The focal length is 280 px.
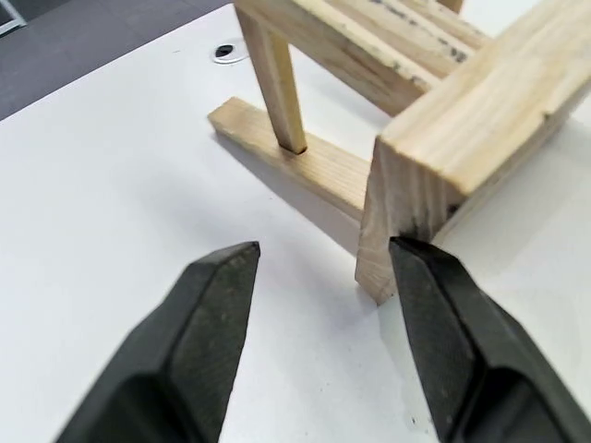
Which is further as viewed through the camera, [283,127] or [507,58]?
[283,127]

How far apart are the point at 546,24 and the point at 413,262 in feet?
0.316

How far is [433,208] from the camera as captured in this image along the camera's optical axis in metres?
0.074

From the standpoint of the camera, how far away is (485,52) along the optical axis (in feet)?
0.292

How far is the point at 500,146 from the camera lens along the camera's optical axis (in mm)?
73

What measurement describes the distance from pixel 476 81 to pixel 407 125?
0.031 metres

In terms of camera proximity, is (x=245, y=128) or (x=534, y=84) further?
(x=245, y=128)

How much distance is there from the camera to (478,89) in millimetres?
82

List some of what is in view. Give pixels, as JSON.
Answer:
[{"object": "crossbar", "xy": [276, 88]}]

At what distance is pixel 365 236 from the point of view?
0.397 ft

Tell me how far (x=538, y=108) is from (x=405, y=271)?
0.059 metres

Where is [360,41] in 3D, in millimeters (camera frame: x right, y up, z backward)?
(20, 71, -101)

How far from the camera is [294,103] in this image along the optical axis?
20.2 cm

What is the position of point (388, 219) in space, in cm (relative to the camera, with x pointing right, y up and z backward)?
(2.9, 0.6, -9.6)

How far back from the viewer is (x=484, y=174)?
69 mm

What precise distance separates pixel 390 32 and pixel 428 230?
78 mm

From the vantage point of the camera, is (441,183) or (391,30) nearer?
(441,183)

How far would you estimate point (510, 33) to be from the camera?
0.092m
